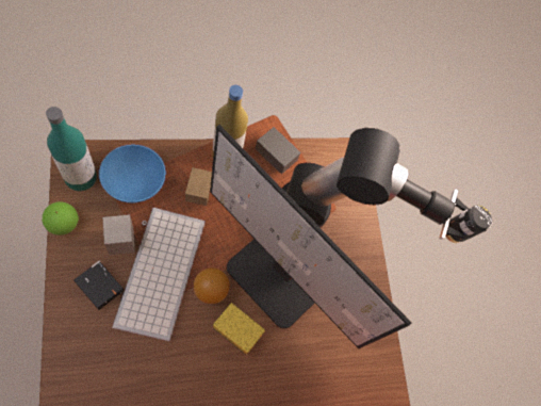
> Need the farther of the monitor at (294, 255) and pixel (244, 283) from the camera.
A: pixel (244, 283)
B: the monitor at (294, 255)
A
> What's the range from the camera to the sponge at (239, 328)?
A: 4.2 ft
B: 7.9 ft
A
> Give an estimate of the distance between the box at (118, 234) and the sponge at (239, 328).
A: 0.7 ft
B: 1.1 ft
B
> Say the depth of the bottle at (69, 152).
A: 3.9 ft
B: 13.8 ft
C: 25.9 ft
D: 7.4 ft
A
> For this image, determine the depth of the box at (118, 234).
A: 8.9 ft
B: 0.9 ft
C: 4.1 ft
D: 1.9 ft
C
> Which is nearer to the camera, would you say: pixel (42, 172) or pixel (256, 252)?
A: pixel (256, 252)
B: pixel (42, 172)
A
